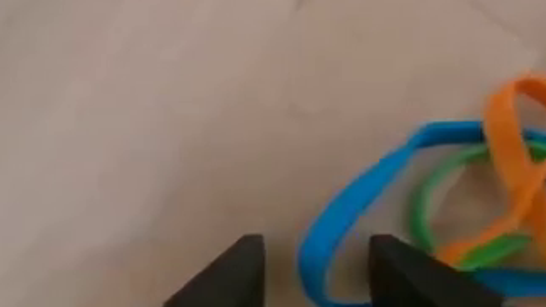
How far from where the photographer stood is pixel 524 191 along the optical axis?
0.324 ft

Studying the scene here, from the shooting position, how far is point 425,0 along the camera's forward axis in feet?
0.378

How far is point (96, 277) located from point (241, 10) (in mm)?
61

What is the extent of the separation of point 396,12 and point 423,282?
0.058 meters

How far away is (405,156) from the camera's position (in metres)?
0.105

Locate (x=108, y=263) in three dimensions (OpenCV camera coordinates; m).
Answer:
(-0.033, 0.022, 0.108)

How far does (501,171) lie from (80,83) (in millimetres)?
84

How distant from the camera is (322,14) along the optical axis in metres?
0.114

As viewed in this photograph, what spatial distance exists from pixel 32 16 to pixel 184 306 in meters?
0.072

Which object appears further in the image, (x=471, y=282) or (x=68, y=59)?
(x=68, y=59)

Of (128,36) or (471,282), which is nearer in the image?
(471,282)

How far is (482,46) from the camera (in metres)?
0.115

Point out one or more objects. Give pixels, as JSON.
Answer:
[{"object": "blue band", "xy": [347, 218]}, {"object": "orange band", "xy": [535, 186]}]

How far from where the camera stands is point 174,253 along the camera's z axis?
108 millimetres

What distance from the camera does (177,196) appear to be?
10.9 centimetres

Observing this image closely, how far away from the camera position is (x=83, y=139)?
11.0 cm

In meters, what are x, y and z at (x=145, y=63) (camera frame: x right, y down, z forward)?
(-0.026, -0.018, 0.112)
